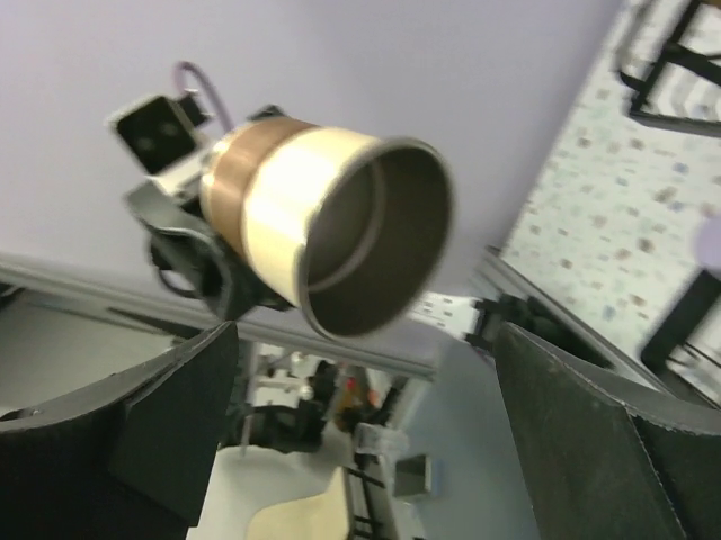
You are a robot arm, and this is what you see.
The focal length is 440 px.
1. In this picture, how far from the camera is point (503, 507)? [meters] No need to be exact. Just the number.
0.67
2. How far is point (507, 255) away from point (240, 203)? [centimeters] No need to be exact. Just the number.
75
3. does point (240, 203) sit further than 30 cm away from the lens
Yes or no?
No.
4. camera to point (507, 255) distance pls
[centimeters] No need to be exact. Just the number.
85
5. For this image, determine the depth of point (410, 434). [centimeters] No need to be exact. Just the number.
101
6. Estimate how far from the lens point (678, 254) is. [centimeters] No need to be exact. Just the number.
52
